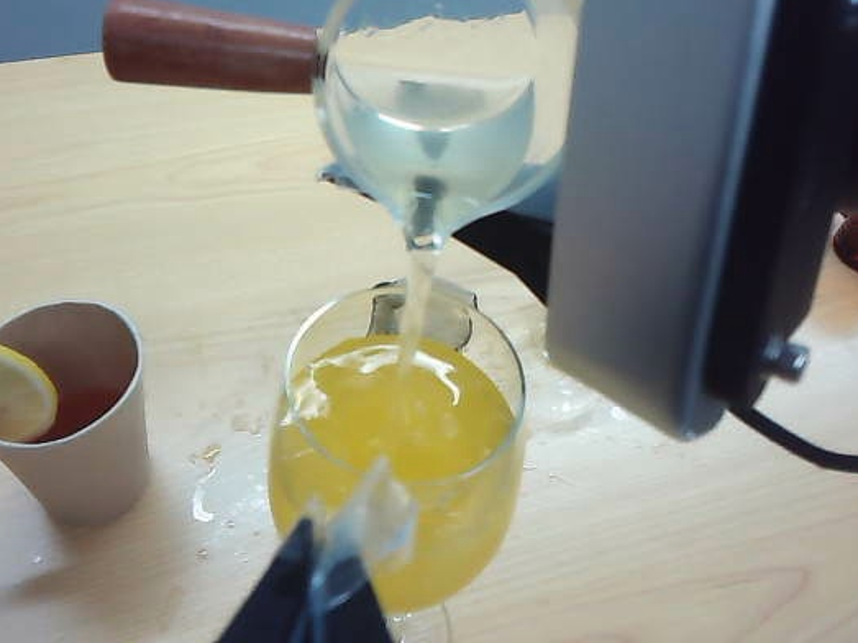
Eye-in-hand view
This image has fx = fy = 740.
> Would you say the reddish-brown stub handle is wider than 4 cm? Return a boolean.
False
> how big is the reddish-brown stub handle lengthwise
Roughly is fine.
Roughly 5 cm
